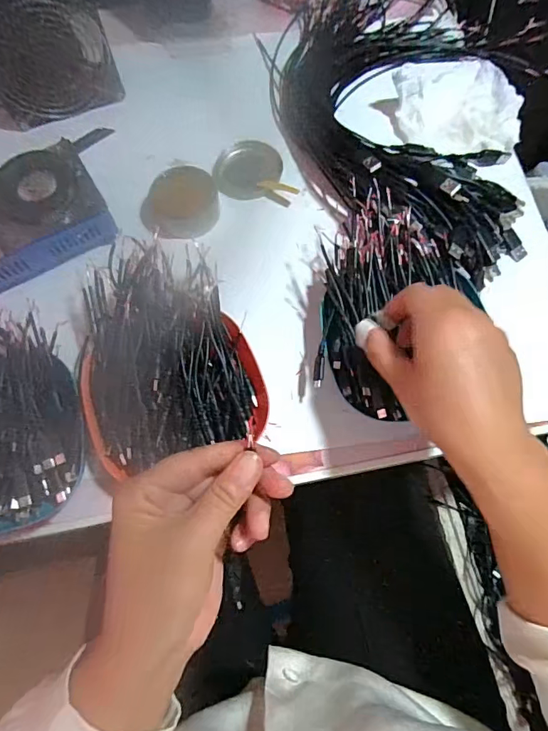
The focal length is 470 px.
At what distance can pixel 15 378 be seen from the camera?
1.210ft

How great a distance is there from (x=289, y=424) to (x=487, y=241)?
23.9 centimetres

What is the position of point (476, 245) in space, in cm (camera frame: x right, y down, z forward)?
(17.7, -10.5, 41.0)

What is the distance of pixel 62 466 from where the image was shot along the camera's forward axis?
0.352 m

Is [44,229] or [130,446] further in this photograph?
[44,229]

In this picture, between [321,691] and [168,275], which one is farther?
[168,275]

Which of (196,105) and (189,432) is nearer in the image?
(189,432)

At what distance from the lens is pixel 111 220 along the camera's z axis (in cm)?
44.0

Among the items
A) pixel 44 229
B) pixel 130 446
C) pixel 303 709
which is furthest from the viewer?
pixel 44 229

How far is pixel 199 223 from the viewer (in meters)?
0.452

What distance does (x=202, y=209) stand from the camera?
458mm

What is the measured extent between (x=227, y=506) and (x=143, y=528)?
45 mm

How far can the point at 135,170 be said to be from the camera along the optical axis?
490 mm

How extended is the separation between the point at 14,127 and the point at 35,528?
0.423 metres

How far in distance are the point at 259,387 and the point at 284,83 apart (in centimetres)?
36.2

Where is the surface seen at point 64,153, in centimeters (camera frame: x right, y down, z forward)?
(-19.0, -19.2, 42.6)

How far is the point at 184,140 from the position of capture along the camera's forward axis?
20.27 inches

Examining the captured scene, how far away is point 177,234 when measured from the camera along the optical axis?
1.454ft

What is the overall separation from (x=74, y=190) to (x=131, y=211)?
0.060 m

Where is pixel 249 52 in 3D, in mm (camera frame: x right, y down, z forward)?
(-28, -359, 540)

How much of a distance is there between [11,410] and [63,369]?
0.048 meters

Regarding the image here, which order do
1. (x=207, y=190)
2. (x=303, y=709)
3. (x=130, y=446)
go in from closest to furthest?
(x=303, y=709) → (x=130, y=446) → (x=207, y=190)

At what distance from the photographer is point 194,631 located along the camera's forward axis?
0.249m
